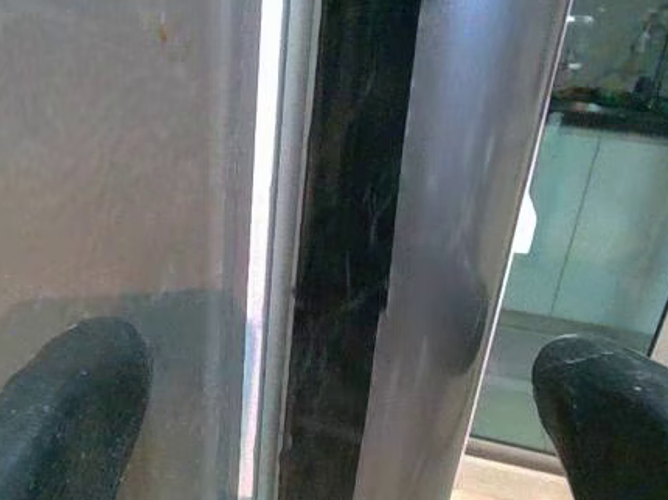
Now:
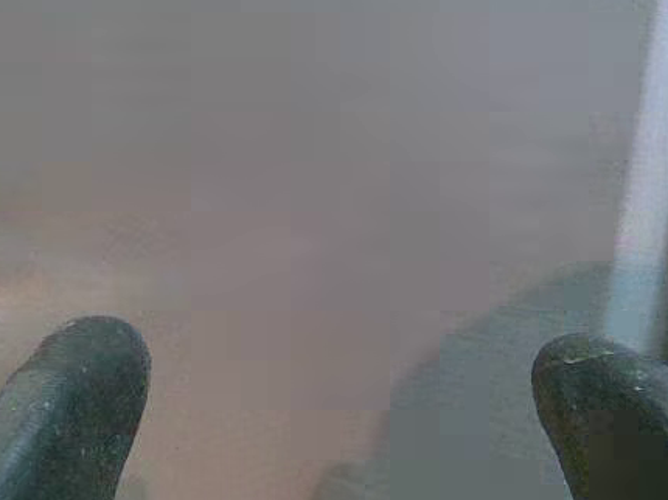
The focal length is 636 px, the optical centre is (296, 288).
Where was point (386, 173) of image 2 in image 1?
out of view
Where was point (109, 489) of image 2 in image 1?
on the gripper
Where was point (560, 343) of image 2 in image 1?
on the gripper
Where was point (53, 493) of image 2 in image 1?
on the gripper
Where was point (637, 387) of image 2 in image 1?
on the gripper
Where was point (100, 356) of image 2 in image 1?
on the gripper
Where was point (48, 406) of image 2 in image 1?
on the gripper
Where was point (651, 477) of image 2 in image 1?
on the gripper
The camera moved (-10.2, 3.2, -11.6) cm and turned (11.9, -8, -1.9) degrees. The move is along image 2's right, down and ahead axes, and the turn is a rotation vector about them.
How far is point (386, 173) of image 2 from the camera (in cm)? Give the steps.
In image 1: out of view, so can't triangulate
Depth by eye ≈ 20.8 cm
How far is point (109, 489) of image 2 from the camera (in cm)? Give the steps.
In image 1: it moves with the camera, so can't triangulate
Depth by eye ≈ 8.8 cm
